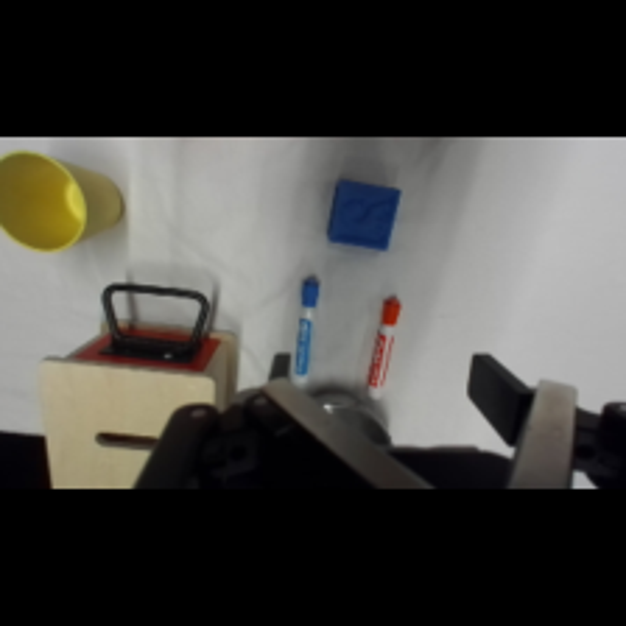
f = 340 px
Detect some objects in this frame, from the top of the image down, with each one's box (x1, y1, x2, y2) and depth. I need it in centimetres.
- yellow cup: [0, 151, 123, 252], 31.8 cm
- blue square block: [327, 182, 400, 252], 30.1 cm
- blue marker: [293, 277, 319, 386], 35.6 cm
- red marker: [369, 296, 402, 400], 36.4 cm
- round metal object: [313, 391, 391, 447], 37.6 cm

